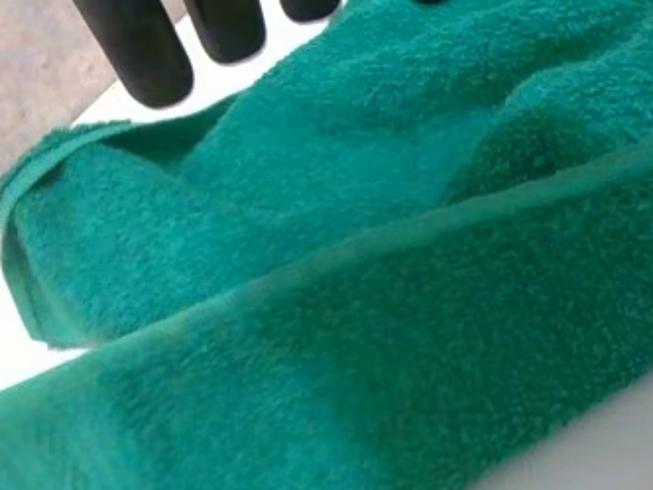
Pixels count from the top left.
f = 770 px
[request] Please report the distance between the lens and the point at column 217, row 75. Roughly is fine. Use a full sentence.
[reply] From the viewpoint of this photo, the point at column 217, row 75 is 53 centimetres away.
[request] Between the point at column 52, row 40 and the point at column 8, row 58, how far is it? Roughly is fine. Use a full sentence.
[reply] The point at column 8, row 58 and the point at column 52, row 40 sit about 4 centimetres from each other.
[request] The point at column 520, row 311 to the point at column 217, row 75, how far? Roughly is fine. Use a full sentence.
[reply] The estimated distance from the point at column 217, row 75 to the point at column 520, row 311 is 38 centimetres.
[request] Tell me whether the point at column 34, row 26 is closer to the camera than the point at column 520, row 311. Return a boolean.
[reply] False
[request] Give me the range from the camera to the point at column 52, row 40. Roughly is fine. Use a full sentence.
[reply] The point at column 52, row 40 appears at a camera distance of 70 centimetres.
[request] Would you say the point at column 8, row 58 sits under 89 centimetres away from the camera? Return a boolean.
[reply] True
